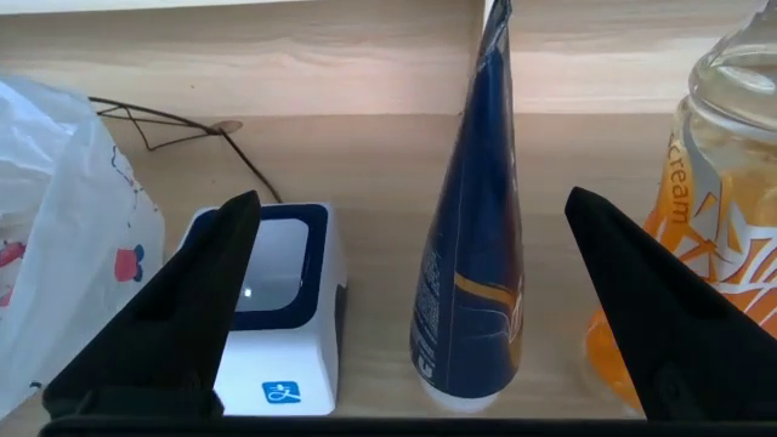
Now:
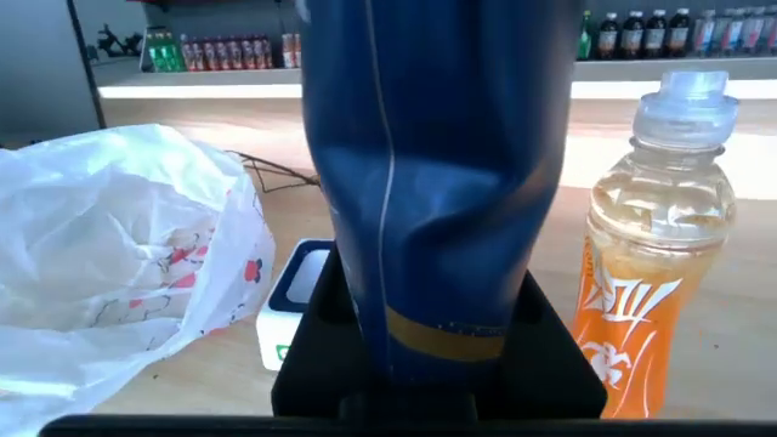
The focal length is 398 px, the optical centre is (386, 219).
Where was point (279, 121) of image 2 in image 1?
[159, 54]
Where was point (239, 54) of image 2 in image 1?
out of view
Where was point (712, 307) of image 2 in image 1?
hidden
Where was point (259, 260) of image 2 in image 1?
[138, 247]
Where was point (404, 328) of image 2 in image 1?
moved
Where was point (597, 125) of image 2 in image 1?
[567, 32]
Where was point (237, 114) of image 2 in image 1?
[93, 46]
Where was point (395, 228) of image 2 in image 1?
moved
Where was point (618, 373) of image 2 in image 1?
hidden
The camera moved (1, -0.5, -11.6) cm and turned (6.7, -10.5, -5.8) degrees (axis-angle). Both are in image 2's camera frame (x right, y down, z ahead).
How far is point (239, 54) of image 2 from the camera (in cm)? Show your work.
Match in image 1: out of view, so can't triangulate
Estimated depth: about 173.3 cm
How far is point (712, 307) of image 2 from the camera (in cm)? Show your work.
Match in image 1: hidden, so can't triangulate
Estimated depth: about 35.6 cm
